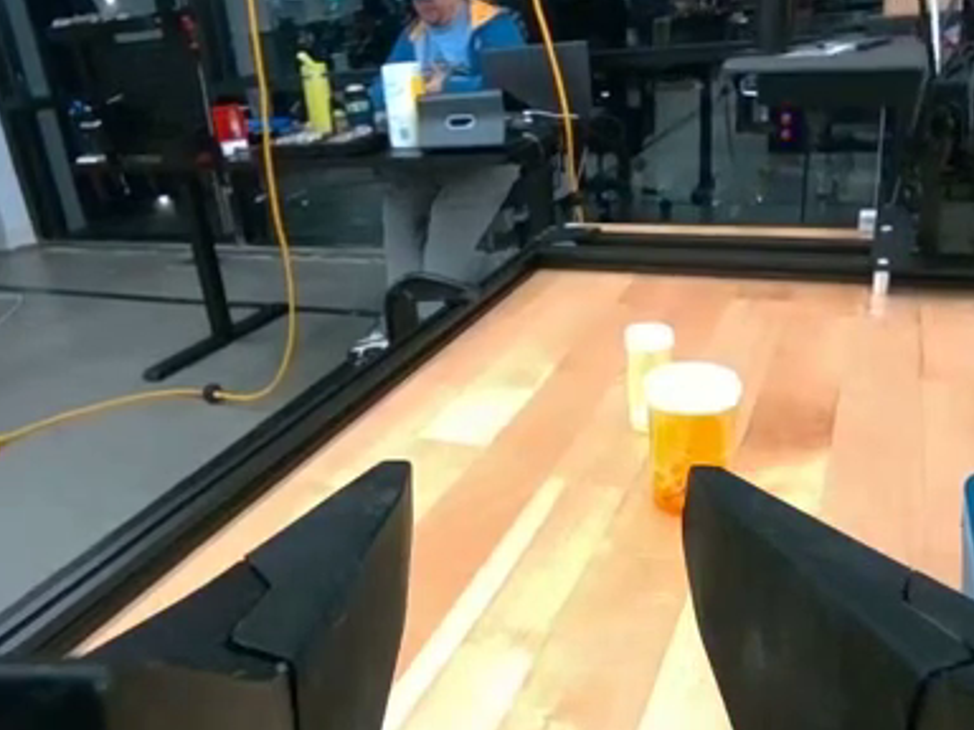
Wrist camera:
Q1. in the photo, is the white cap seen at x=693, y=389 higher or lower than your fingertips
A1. Higher.

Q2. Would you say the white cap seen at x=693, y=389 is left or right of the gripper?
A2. Right.

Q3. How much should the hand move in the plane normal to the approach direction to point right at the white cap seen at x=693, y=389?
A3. 9.1 cm right, 8.9 cm down.

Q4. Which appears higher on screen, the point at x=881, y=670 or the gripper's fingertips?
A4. The gripper's fingertips.

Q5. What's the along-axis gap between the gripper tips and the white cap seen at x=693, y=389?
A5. 26.6 cm.

